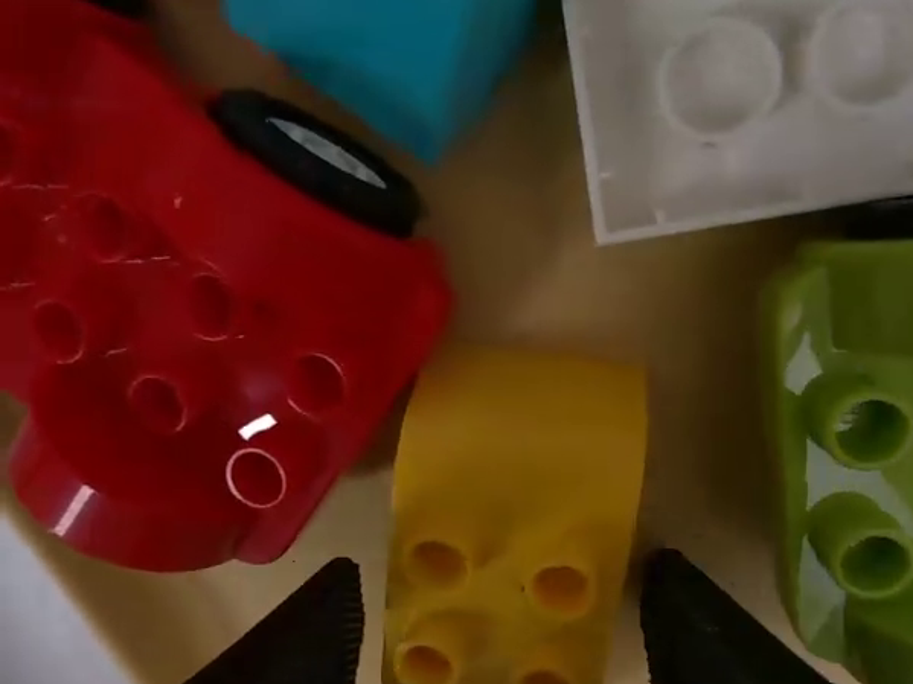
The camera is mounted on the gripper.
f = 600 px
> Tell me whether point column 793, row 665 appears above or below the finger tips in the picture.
Below.
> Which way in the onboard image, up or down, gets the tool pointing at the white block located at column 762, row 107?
Up.
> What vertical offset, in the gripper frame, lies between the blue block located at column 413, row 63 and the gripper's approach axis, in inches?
Up 2.9 inches.
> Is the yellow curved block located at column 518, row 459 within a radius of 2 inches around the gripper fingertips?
Yep.
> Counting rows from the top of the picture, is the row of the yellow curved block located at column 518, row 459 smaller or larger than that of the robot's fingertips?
Smaller.
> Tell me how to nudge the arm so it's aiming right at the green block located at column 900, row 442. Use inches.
Right 1.7 inches, up 1.5 inches.
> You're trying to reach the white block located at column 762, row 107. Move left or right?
Right.
